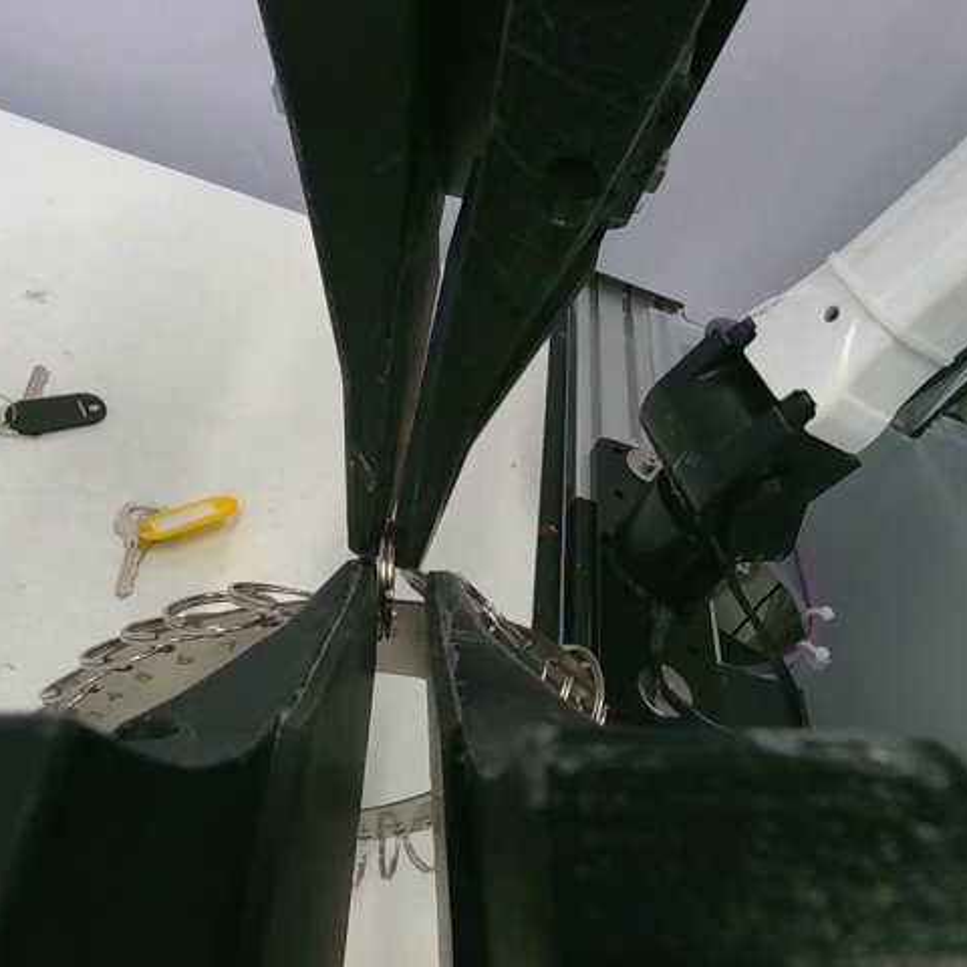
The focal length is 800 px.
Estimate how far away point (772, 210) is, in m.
0.599
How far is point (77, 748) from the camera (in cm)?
3.6
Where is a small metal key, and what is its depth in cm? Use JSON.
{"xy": [127, 522], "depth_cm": 37.8}
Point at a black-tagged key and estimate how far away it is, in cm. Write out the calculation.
Position in the image: (47, 413)
Edge pixels: (7, 421), (104, 407)
Span in the image = sqrt((104 - 7)^2 + (421 - 407)^2) = 98 px
True span: about 4.7 cm
Distance from the camera = focal length * true span / span in the image = 800 * 4.7 / 98 = 38.4 cm
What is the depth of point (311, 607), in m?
0.118
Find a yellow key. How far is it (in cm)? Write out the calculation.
Position in the image: (184, 518)
Edge pixels: (140, 532), (237, 502)
Span in the image = sqrt((237 - 140)^2 + (532 - 502)^2) = 102 px
True span: about 4.7 cm
Distance from the camera = focal length * true span / span in the image = 800 * 4.7 / 102 = 36.9 cm
